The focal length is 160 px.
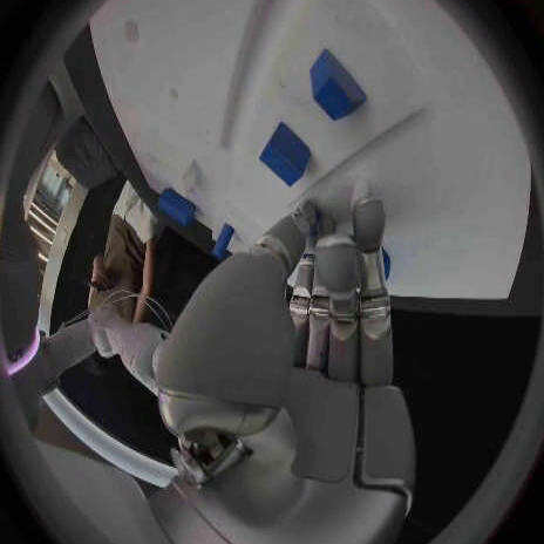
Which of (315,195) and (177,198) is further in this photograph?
(177,198)

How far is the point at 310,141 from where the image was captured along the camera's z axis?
0.219 ft

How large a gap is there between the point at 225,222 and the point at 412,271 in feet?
0.700

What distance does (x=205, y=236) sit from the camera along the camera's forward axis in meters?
0.418

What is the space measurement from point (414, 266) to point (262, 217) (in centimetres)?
15.5

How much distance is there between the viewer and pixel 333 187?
0.306 ft

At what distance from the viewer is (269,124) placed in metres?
0.070

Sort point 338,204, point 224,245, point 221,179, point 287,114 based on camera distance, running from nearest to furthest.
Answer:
point 287,114
point 338,204
point 221,179
point 224,245

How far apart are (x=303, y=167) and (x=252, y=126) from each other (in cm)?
3.9

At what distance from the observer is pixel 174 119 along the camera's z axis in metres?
0.090

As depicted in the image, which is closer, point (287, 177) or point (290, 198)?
point (287, 177)

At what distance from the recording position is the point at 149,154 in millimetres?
126

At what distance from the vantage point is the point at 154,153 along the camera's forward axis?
12.5 centimetres

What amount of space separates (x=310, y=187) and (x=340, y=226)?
0.044 metres

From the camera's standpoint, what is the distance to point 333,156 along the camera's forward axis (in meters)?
0.068

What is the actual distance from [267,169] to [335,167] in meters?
0.046

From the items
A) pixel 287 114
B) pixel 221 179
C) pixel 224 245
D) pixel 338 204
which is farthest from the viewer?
pixel 224 245

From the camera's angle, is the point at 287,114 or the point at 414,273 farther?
the point at 414,273

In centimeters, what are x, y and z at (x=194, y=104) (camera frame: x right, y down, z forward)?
(-5.0, -8.6, 7.4)

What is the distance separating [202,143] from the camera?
0.111m

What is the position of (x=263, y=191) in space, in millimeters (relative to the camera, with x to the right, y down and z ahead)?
(-8, -55, 130)

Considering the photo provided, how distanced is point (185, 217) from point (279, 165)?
215mm

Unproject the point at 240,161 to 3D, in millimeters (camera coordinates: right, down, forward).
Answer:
(-24, -68, 110)
